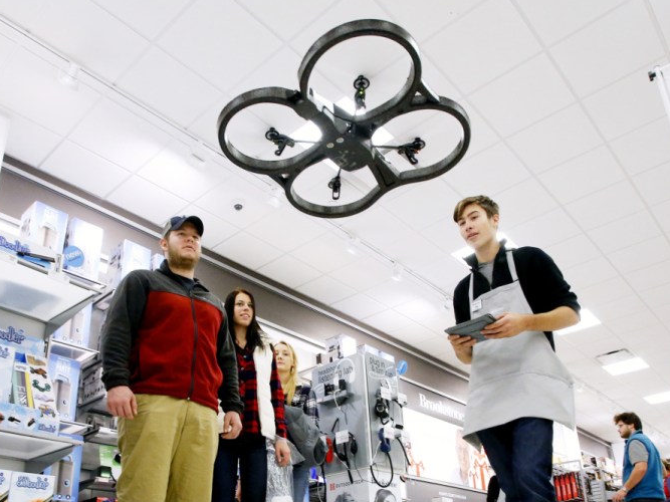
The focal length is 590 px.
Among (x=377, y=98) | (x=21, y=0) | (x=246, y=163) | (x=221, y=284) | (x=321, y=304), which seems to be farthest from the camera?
(x=321, y=304)

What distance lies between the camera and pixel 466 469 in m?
8.90

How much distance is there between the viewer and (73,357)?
3983 millimetres

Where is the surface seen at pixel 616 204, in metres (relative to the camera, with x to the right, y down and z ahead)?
(2.80, -0.46, 5.78)

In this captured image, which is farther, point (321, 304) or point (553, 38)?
point (321, 304)

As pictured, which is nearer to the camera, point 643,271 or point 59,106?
point 59,106

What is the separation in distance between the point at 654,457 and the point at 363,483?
2.36 meters

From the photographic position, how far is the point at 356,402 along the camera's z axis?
488 cm

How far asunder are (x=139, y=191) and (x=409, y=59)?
2713mm

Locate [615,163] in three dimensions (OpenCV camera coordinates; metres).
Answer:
(2.53, -0.79, 5.25)

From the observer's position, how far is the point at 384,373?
513cm

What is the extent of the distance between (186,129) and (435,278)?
11.7ft

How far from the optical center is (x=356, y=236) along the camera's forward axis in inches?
239

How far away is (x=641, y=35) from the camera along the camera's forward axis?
4103 millimetres

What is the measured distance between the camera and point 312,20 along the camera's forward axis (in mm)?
3873

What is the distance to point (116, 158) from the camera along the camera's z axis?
16.3 feet

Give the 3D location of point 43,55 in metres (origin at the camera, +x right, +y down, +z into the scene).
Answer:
(-1.96, -1.31, 4.01)

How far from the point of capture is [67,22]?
3.84 meters

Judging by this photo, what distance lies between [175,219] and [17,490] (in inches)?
56.3

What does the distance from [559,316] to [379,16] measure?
9.11 feet

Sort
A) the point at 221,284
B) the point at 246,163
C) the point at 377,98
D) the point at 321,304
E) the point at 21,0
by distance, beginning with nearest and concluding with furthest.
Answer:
the point at 246,163 → the point at 21,0 → the point at 377,98 → the point at 221,284 → the point at 321,304

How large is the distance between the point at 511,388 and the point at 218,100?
135 inches

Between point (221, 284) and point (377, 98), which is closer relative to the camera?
point (377, 98)
